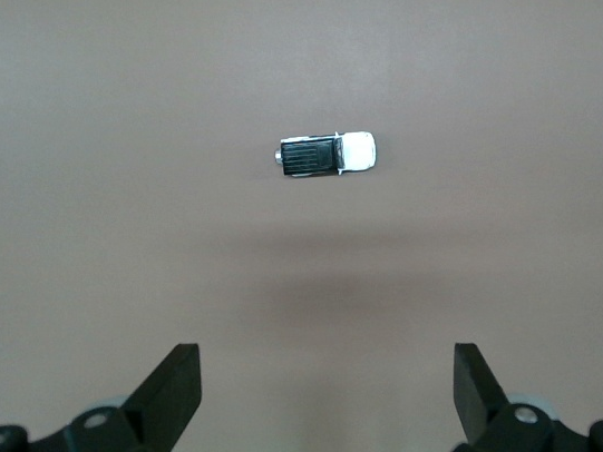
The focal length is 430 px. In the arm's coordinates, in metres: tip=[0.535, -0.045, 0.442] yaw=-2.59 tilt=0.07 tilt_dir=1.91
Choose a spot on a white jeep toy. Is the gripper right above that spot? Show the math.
White jeep toy: pixel (326, 154)
Where the gripper would land: (353, 182)
Error right in the image: about -0.035 m
Error up in the image: about 0.043 m
Image right, in the arm's axes = (cos(yaw), sin(yaw)) = (cos(-2.59), sin(-2.59)) = (-0.852, -0.524)
Image up, in the arm's axes = (-sin(yaw), cos(yaw)) = (0.524, -0.852)
Move = error right * image right + error up * image up = -0.035 * (-0.852, -0.524) + 0.043 * (0.524, -0.852) = (0.052, -0.018) m
New position = tip + move = (0.535, -0.045) + (0.052, -0.018) = (0.587, -0.063) m
Length of the move = sqrt(0.052^2 + (-0.018)^2) = 0.055 m
Lined up (within 0.02 m)? 0.055 >= 0.02, so no
